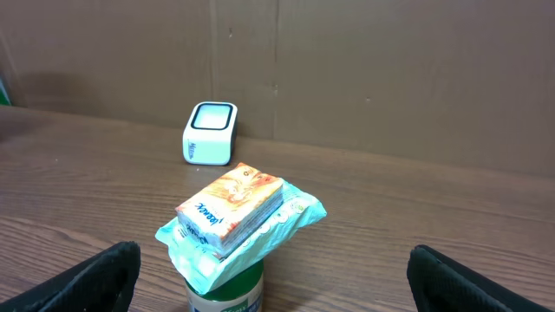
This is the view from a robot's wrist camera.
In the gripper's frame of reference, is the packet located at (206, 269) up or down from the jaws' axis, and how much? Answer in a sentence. I'd say 8 centimeters down.
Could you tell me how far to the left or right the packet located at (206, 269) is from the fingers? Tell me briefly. Estimate: 5 centimeters to the left.
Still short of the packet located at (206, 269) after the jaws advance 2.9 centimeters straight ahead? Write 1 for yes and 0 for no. 1
